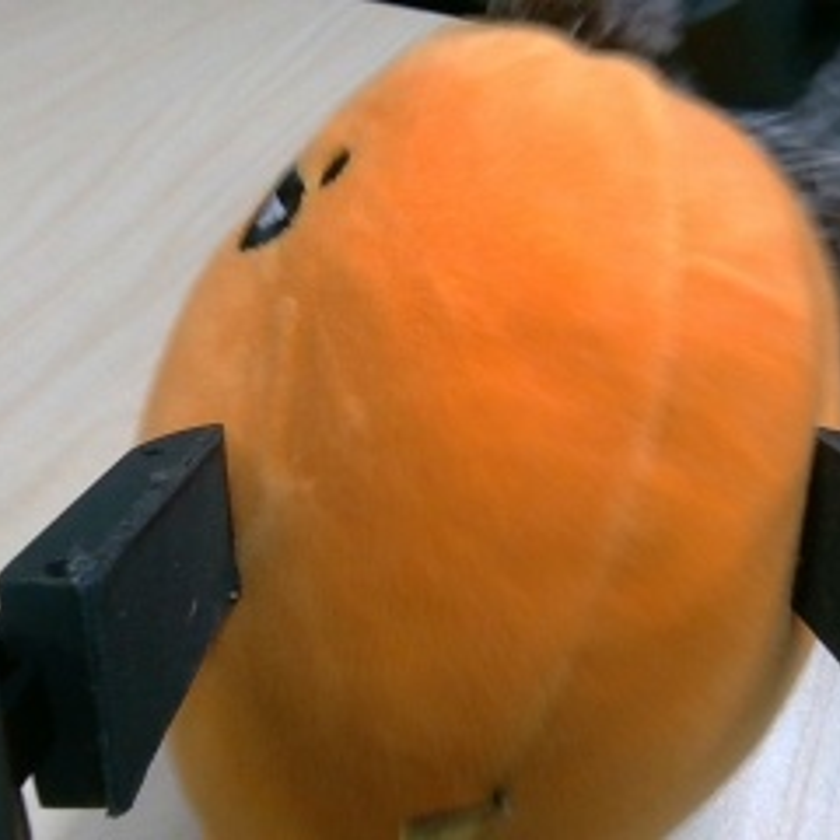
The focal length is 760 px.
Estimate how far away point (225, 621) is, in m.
0.09
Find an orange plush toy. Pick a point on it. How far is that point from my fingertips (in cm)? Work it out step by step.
Where the fingertips would meet: at (505, 470), depth: about 11.4 cm
Orange plush toy: at (505, 351), depth: about 9.0 cm
Forward = object depth - fingertip depth = 9.0 - 11.4 = -2.4 cm
Right of the fingertips: about -0.2 cm
Down from the fingertips: about -1.6 cm
Straight-line distance = sqrt(forward^2 + right^2 + down^2) = sqrt((-2.4)^2 + (-0.2)^2 + (-1.6)^2) = 2.9 cm
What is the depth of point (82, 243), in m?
0.28
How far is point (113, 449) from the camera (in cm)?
21.7
